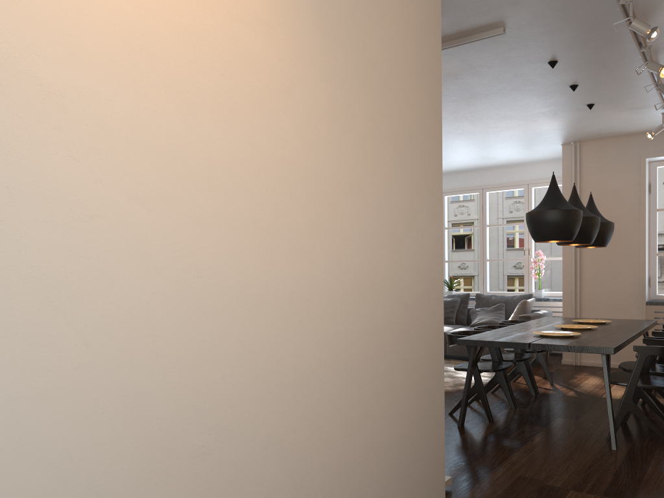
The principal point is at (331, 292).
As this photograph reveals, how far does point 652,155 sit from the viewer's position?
6670 millimetres

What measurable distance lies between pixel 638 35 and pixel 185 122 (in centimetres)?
370

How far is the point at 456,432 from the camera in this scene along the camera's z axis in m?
4.23

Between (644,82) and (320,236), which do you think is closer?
(320,236)

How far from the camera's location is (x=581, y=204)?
4947mm

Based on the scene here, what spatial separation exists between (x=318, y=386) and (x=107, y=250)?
0.90m

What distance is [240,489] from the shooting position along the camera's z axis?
164 centimetres

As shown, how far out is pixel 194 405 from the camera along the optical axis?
1.50 m

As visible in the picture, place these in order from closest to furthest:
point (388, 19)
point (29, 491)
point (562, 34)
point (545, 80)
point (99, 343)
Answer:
point (29, 491), point (99, 343), point (388, 19), point (562, 34), point (545, 80)

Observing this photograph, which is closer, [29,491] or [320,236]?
[29,491]

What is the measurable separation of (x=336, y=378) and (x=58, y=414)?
3.35 feet

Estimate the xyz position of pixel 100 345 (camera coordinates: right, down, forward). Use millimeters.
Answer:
(-516, 118, 1277)

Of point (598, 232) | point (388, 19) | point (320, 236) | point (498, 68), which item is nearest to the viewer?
point (320, 236)

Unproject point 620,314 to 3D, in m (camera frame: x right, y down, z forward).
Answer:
(3.49, 0.27, 6.92)

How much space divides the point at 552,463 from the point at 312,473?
86.2 inches

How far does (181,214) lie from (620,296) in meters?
6.69

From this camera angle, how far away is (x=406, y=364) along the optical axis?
2.47 meters

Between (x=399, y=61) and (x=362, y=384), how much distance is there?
1.35m

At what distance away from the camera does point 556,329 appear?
16.4 ft

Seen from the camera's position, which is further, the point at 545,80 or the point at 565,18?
the point at 545,80

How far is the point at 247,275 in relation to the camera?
5.44ft

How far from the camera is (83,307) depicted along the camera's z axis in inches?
48.9

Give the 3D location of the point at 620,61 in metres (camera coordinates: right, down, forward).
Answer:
(2.22, -1.78, 4.42)
